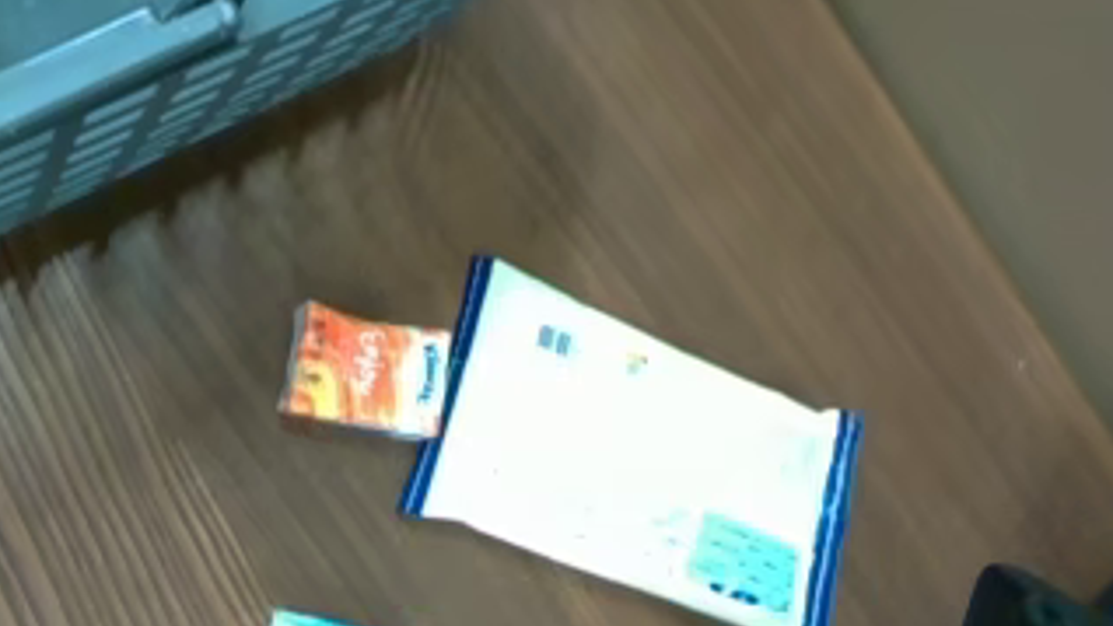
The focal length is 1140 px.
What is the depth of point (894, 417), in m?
0.660
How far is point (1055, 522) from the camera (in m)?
0.678
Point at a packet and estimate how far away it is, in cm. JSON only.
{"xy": [624, 459], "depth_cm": 56.6}
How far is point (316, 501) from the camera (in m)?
0.534
